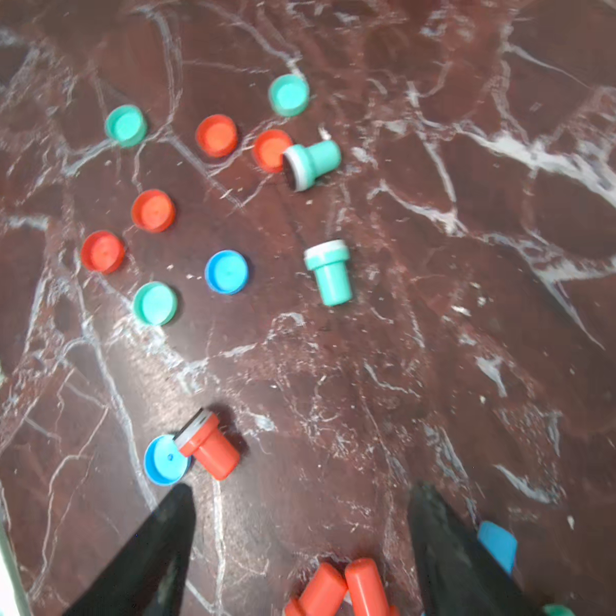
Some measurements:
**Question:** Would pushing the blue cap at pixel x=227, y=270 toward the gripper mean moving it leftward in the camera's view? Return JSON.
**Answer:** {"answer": "no"}

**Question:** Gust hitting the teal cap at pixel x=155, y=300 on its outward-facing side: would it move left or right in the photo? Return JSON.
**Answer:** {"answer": "right"}

